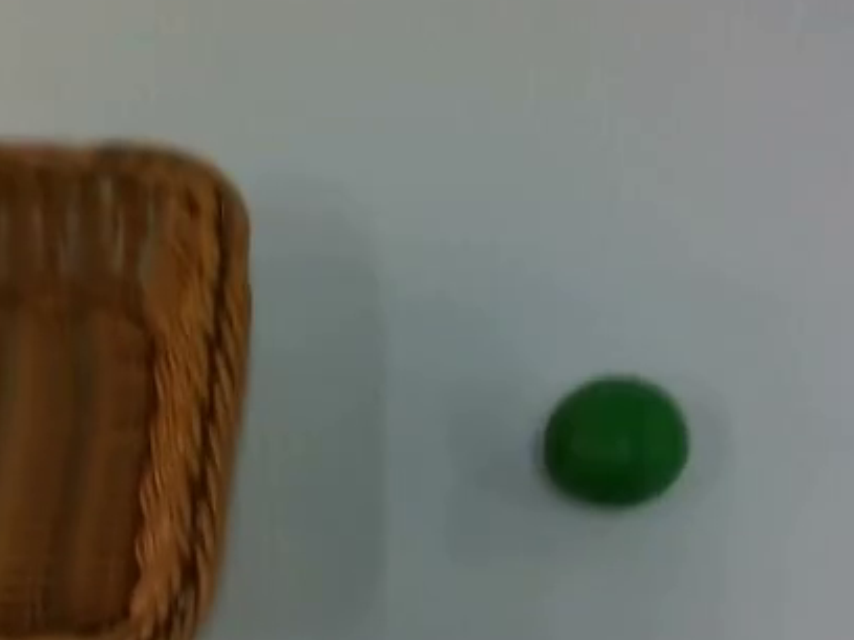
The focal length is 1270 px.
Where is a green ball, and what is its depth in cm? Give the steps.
Pixel: (616, 438)
Opposite edges: (545, 441), (687, 441)
Apparent span = 687 - 545 = 142 px
True span ~ 4.2 cm
Depth = focal length * true span / apparent span = 1270 * 4.2 / 142 = 37.6 cm
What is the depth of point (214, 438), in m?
0.367
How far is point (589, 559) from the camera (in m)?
0.413
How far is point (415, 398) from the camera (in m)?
0.443
